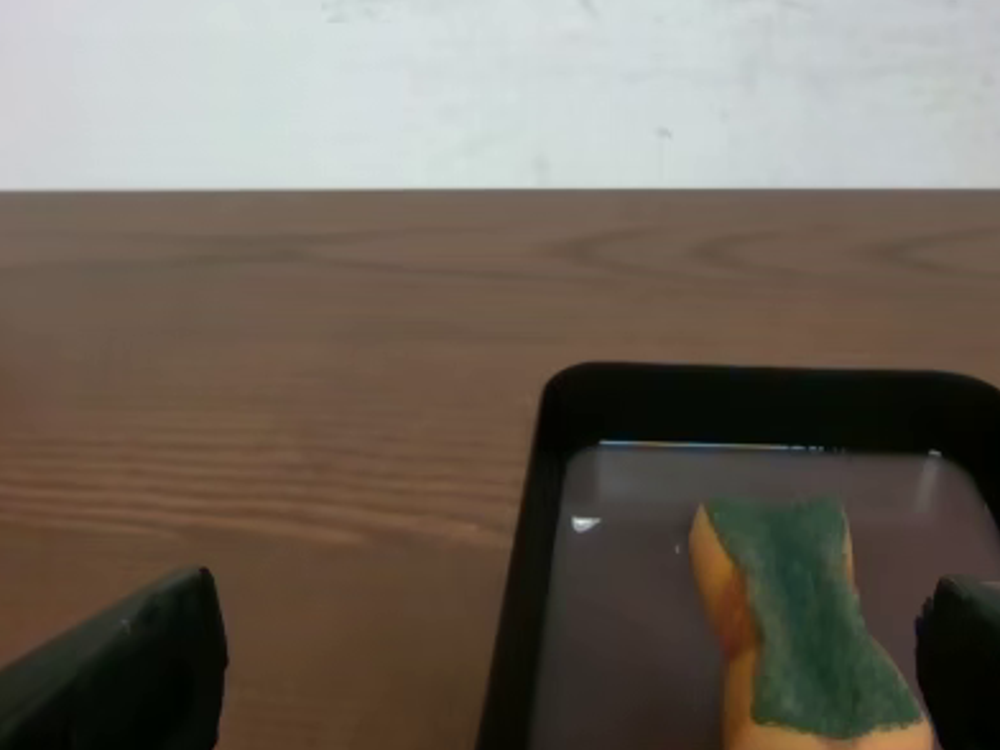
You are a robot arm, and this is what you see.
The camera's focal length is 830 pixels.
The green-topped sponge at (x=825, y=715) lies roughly 165 mm from the fingertips.
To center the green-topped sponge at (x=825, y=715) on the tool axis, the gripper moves 70 mm right and 124 mm down.
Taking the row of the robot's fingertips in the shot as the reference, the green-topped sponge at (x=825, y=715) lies below it.
